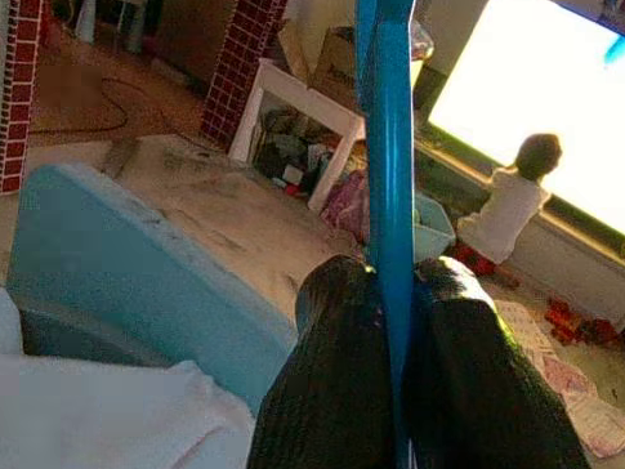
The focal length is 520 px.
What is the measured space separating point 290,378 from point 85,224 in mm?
356

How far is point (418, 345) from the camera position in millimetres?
76

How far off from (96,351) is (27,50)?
111.4cm

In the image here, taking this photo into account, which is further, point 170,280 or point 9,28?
point 9,28

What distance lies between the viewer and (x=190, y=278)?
337mm

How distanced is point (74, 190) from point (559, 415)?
39.1cm

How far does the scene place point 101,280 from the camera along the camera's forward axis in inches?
14.81

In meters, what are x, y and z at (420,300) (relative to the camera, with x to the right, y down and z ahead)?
(0.016, 0.010, 0.078)

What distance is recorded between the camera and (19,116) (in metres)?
1.289

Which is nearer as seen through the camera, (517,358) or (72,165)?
(517,358)

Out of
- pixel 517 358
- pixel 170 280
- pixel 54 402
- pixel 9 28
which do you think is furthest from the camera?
pixel 9 28

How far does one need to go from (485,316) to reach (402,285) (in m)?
0.013

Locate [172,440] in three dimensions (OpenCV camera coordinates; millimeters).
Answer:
(-67, 99, 253)

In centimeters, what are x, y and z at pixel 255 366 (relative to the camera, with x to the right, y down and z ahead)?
(-3.3, 7.9, 31.0)

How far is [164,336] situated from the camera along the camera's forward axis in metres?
0.345

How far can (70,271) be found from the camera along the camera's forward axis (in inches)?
15.49

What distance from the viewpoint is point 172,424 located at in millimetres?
261

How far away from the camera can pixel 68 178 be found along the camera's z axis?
0.395m

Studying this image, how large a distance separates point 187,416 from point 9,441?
0.076 metres

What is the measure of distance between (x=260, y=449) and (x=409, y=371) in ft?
0.080

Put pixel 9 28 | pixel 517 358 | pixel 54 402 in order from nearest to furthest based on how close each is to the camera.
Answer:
pixel 517 358, pixel 54 402, pixel 9 28

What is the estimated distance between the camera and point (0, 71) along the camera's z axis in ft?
3.922

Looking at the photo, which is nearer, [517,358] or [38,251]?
[517,358]
